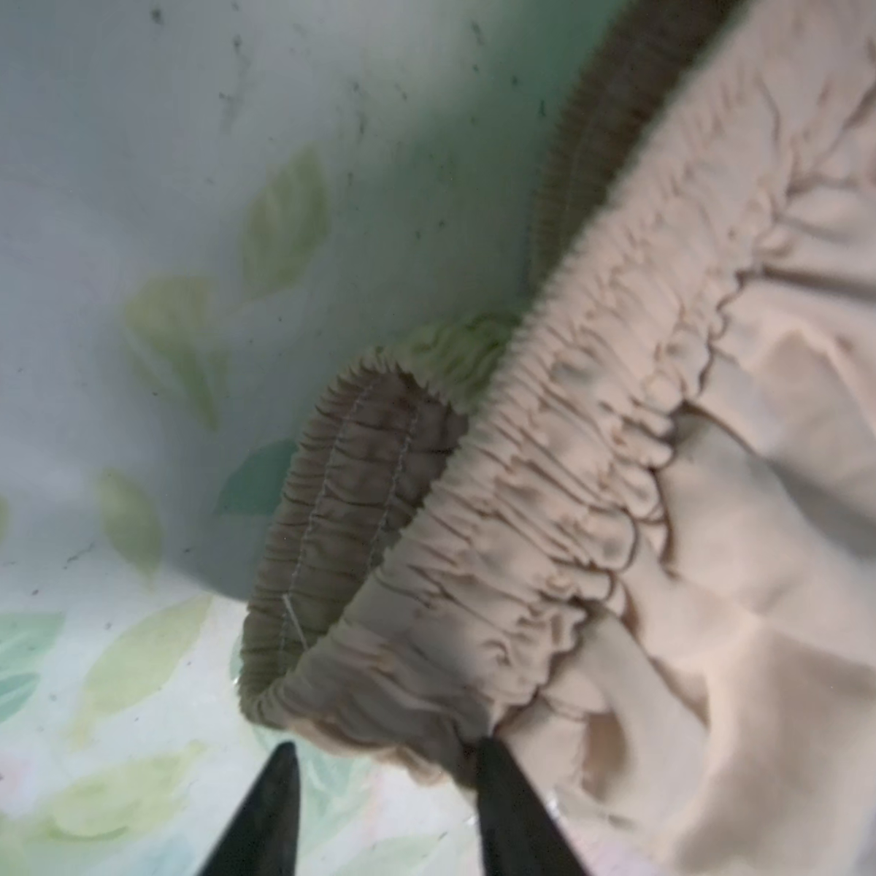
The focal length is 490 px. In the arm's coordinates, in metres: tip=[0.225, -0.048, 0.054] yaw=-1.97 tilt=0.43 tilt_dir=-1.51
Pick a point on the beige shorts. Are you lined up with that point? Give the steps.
Beige shorts: at (804, 531)
Going straight down, the gripper lands at: (383, 759)
Gap right in the image ~ 0.080 m
Gap up in the image ~ 0.039 m
Image right, in the arm's axes = (cos(yaw), sin(yaw)) = (cos(-1.97), sin(-1.97)) = (-0.389, -0.921)
Image up, in the arm's axes = (-sin(yaw), cos(yaw)) = (0.921, -0.389)
Move = gap right * image right + gap up * image up = 0.080 * (-0.389, -0.921) + 0.039 * (0.921, -0.389) = (0.005, -0.089) m
New position = tip + move = (0.225, -0.048) + (0.005, -0.089) = (0.230, -0.137) m
Distance to move = sqrt(0.005**2 + (-0.089)**2) = 0.089 m
Lined up (within 0.02 m)? 0.089 >= 0.02, so no
